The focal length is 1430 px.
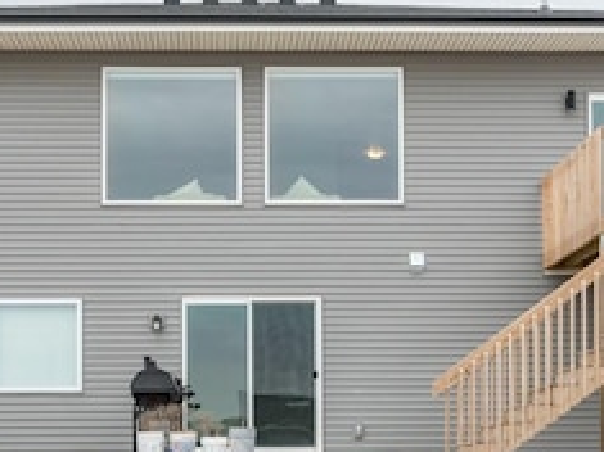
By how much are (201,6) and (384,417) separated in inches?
227

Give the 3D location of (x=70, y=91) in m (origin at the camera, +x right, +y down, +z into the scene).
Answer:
(-2.65, -1.54, 16.30)

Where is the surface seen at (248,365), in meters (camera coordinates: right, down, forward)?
(-0.60, 1.57, 15.90)

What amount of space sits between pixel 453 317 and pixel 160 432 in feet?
11.7

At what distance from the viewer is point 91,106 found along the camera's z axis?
16287mm

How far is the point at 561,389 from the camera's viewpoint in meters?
13.1

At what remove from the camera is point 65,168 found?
16.2m

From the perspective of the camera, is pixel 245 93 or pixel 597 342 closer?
pixel 597 342

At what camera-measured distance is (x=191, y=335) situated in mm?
15953

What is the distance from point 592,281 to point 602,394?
2.86 metres

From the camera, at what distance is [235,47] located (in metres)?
16.2

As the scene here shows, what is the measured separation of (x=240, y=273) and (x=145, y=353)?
1397mm

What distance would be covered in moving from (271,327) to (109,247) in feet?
6.70

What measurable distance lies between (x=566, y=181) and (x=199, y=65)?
435 cm

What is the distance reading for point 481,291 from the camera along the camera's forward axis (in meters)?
16.2

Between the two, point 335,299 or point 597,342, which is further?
point 335,299

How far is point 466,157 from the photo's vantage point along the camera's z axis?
16.4 meters

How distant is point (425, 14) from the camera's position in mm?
16553

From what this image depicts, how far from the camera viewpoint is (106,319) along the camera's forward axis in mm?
15966

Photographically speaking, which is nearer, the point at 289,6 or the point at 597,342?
the point at 597,342

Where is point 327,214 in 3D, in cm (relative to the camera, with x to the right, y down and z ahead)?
(29, -13, 1630)
